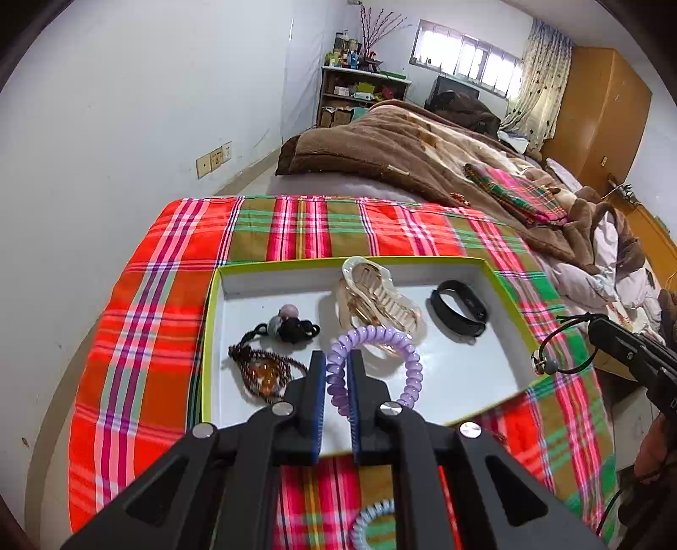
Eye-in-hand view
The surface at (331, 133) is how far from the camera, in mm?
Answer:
451 mm
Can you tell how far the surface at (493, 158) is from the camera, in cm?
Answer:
84.8 cm
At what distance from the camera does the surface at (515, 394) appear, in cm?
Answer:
17.9 cm
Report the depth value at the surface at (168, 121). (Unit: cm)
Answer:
61.4 cm
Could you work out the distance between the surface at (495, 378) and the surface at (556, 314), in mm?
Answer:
178 mm
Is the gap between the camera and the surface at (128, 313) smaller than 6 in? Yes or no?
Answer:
no
